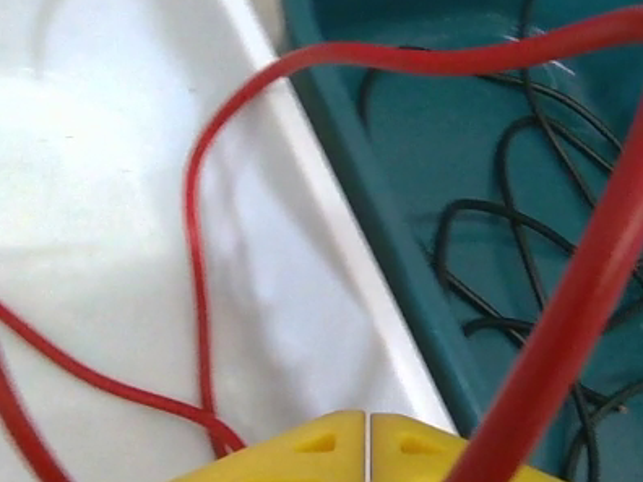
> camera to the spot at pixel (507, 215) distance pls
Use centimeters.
20.6 centimeters.
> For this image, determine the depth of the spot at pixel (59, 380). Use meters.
Depth: 0.152 meters.
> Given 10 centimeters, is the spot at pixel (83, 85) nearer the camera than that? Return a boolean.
False
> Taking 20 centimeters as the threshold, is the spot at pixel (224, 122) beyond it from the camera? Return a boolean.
False
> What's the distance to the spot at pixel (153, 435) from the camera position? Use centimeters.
The depth is 15.4 centimeters.
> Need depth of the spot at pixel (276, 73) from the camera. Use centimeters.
Roughly 12.3 centimeters from the viewpoint.
